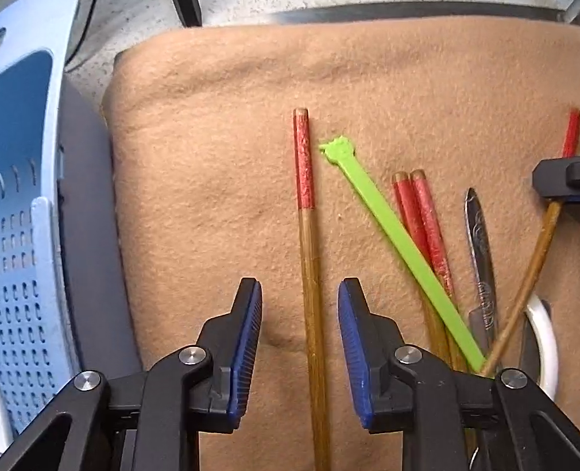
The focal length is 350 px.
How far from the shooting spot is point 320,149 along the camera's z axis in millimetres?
153

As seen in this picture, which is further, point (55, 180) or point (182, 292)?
point (182, 292)

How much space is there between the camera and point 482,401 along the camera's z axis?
0.068 m

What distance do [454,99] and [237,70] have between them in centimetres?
11.2

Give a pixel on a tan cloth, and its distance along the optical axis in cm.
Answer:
[422, 73], 16.1 cm

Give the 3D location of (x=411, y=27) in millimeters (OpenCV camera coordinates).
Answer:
(68, -116, 165)

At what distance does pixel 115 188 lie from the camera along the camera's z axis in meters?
0.158

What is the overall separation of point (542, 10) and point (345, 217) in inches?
12.35

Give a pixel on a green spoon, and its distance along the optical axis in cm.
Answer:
[398, 246], 13.9 cm

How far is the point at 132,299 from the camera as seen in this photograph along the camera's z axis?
0.481 feet

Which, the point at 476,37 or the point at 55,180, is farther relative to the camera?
the point at 476,37

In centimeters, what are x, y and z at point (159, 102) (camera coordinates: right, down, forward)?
(-6.4, -6.4, 15.6)

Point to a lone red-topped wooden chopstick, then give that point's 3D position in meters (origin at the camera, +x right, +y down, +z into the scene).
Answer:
[310,274], at (0.008, 0.016, 0.140)

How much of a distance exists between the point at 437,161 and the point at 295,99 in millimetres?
74

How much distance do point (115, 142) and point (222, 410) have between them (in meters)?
0.143

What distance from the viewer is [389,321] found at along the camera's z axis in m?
0.097

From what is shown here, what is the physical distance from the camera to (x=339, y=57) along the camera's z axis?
0.159 meters

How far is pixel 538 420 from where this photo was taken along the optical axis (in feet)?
0.182

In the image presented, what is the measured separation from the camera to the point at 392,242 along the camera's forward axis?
14.1 cm

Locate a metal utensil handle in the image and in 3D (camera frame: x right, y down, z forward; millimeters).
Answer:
(479, 240), at (86, 4, 145)

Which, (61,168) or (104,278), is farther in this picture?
(104,278)
